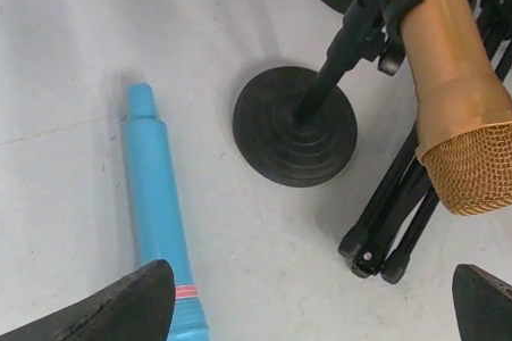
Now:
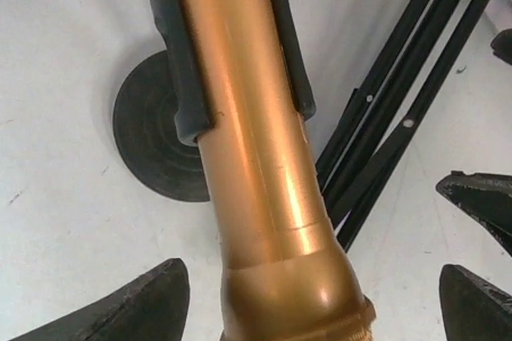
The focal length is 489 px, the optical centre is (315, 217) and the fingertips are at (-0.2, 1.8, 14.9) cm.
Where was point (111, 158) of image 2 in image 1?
[228, 145]
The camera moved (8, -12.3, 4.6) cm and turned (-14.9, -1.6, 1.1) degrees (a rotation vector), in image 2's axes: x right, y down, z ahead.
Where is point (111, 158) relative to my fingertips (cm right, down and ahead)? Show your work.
In image 1: (228, 145)
Lens distortion: small
Without the rotation = (228, 145) rotated by (14.9, 1.6, -1.1) degrees = (233, 9)
Shift in y = 9 − 158 = -149 px
Pixels from centre = 9 − 217 = -208 px
Depth = (focal length × move down − pixels from centre × move ahead) ÷ shift = (489 × (-12.3) − (-208) × 4.6) ÷ (-149) = (-6014.7 − (-956.8)) ÷ (-149) = -5057.9 ÷ (-149) = 33.9 cm
Right of the camera = (x − centre x) × depth ÷ focal length = (111 − 315) × 33.9 ÷ 489 = -14.1 cm
Down from the camera = (y − centre y) × depth ÷ focal length = (158 − 217) × 33.9 ÷ 489 = -4.1 cm
From the fingertips = (right, down, depth) − fingertips = (-14.1, -4.1, 33.9) − (-0.2, 1.8, 14.9) = (-13.9, -5.9, 19.0) cm
If I closed now, would that point be between the fingertips? no
